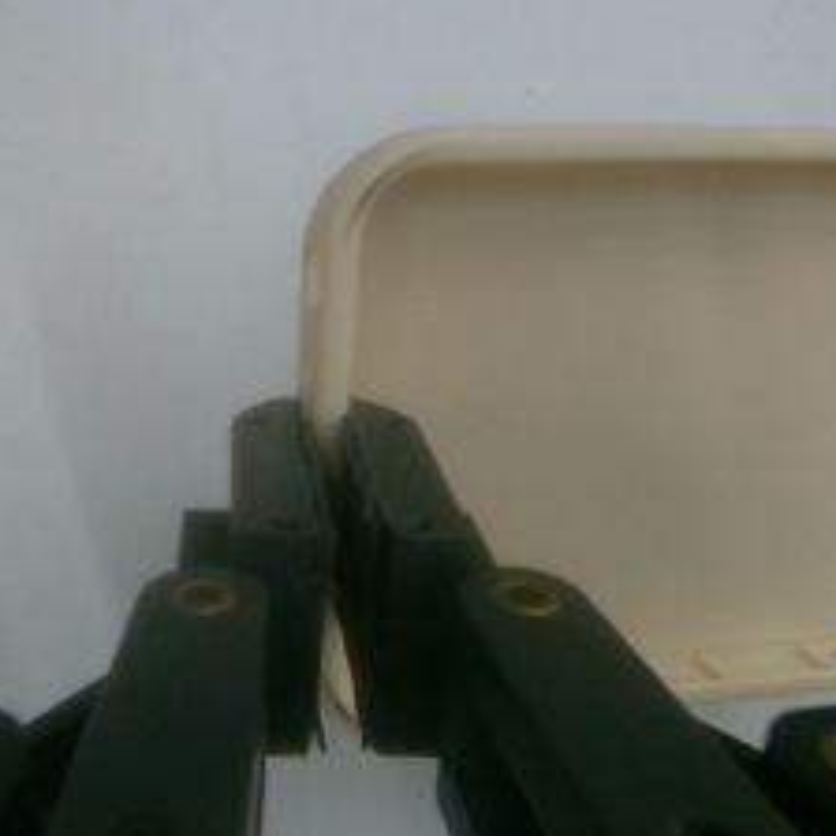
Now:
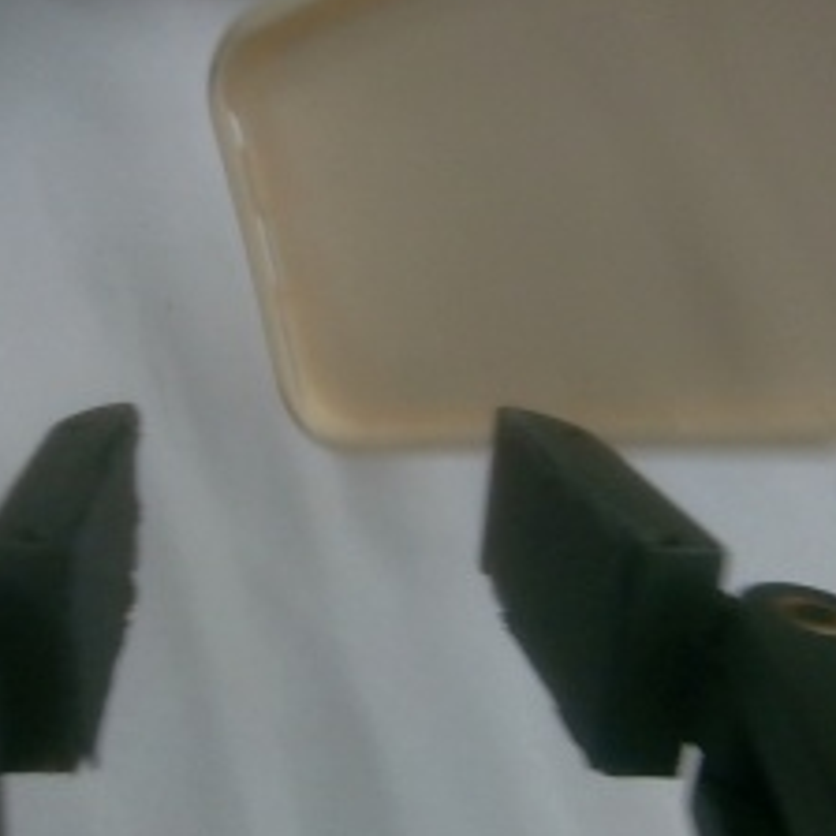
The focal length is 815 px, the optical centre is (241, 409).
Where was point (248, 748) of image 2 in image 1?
[61, 419]
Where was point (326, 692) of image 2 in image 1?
[145, 372]
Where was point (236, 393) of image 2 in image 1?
[66, 90]
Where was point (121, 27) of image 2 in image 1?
out of view
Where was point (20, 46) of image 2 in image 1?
out of view
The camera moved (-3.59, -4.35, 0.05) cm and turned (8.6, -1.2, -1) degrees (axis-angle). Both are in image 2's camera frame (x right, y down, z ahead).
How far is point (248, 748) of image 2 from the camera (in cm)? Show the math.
Match in image 1: (61, 419)
Lens distortion: small
Corrected for the turn = (61, 419) rotated by (-8.6, 1.2, 1) degrees = (75, 539)
Parallax in y = 539 - 748 = -209 px
Pixels from centre = 539 - 409 = 130 px
Depth = (focal length · move down - pixels from centre · move ahead) / parallax = (815 · (-4.35) - 130 · 0.05) / (-209) = (-3545.25 - 6.5) / (-209) = -3551.75 / (-209) = 17.0 cm
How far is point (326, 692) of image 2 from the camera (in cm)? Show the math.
Match in image 1: (145, 372)
Lens distortion: small
Corrected for the turn = (145, 372) rotated by (-8.6, 1.2, 1) degrees = (162, 493)
Parallax in y = 493 - 692 = -199 px
Pixels from centre = 493 - 409 = 84 px
Depth = (focal length · move down - pixels from centre · move ahead) / parallax = (815 · (-4.35) - 84 · 0.05) / (-199) = (-3545.25 - 4.2) / (-199) = -3549.45 / (-199) = 17.8 cm
